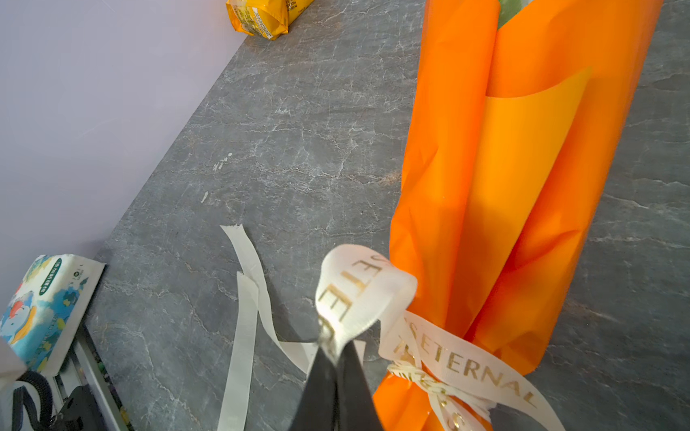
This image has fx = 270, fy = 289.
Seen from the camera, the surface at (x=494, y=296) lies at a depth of 16.0 cm.
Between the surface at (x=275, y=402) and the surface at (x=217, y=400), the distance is 6.6 cm.
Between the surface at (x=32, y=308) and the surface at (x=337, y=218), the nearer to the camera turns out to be the surface at (x=337, y=218).
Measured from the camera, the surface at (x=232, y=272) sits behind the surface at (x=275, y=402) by 7.0 cm.
